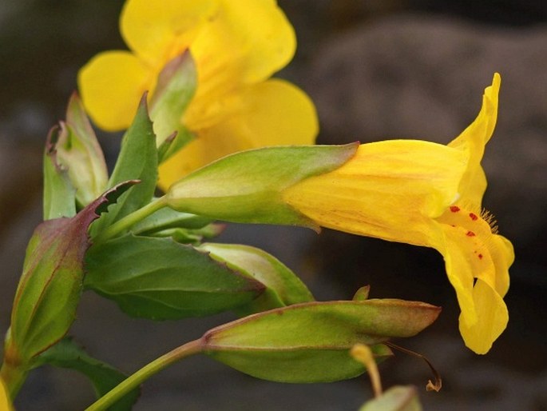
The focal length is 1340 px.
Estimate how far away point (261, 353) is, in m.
0.124
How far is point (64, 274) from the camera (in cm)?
12.5
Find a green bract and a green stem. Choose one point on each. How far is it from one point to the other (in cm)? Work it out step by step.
Green bract: at (315, 337), depth ≈ 12.2 cm
Green stem: at (130, 220), depth ≈ 13.3 cm
Gap in the image plane ≈ 2.1 cm
Depth gap = 13.3 - 12.2 = 1.1 cm
Total distance = √(gap in the image plane² + depth gap²) = √(2.1² + 1.1²) = 2.4 cm
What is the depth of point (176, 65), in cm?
16.0
